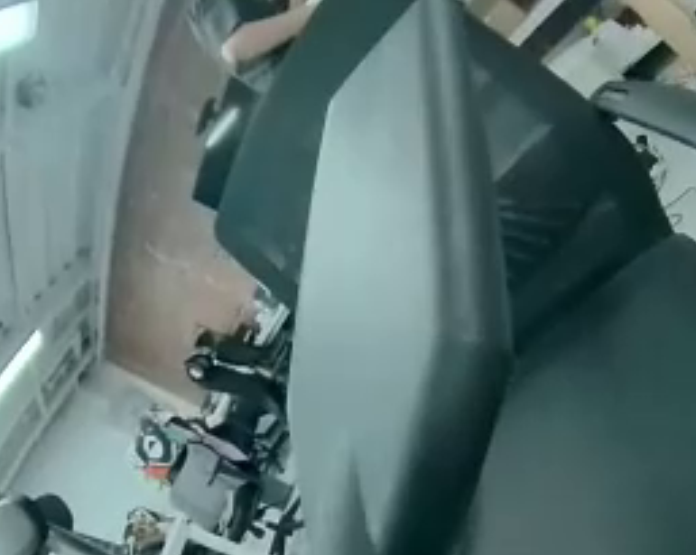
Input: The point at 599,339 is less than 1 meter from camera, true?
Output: Yes
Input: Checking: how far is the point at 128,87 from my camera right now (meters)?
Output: 3.27 meters
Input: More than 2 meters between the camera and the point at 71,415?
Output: Yes
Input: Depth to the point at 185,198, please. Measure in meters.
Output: 3.79 meters
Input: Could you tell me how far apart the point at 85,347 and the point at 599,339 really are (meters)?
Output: 6.16 meters
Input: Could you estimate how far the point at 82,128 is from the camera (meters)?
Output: 3.43 meters
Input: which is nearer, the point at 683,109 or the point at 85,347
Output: The point at 683,109
